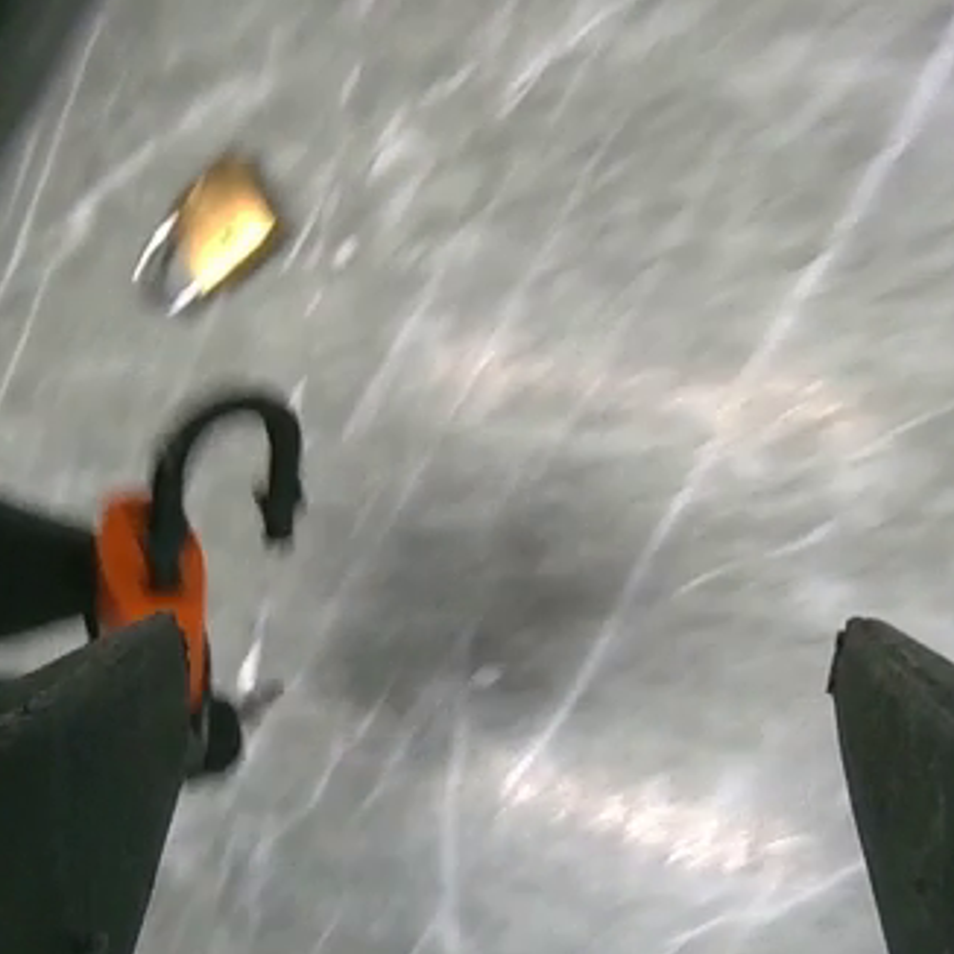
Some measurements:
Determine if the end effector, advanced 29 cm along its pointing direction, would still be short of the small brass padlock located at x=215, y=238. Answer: No
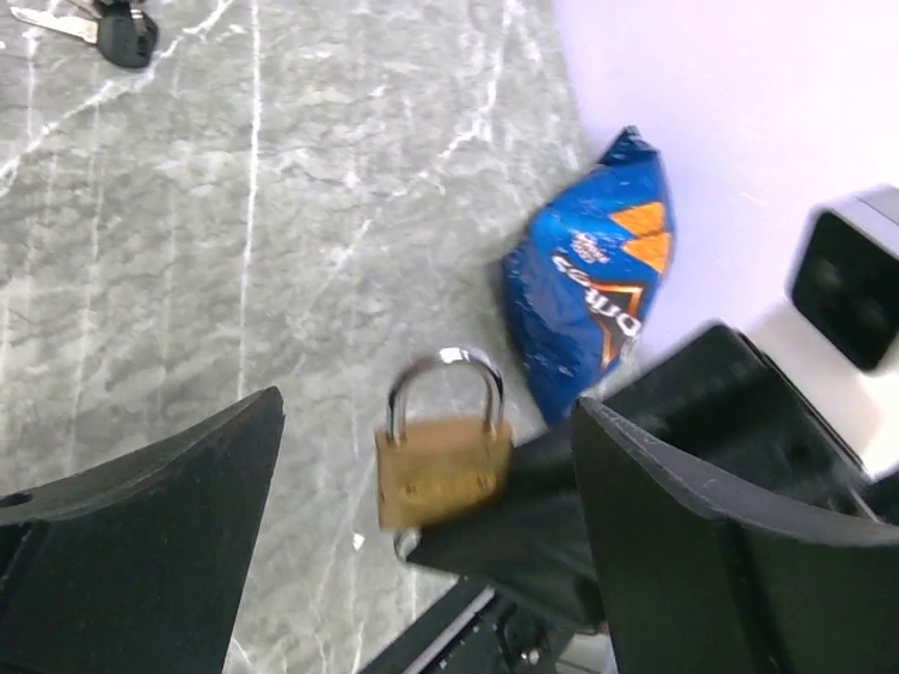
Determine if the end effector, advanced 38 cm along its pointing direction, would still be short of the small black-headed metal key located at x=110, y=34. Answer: No
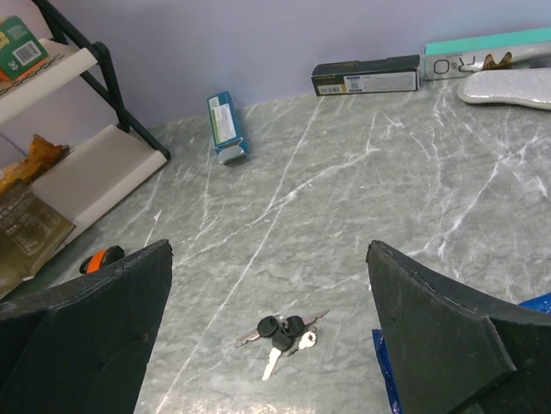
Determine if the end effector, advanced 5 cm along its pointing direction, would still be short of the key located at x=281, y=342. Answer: No
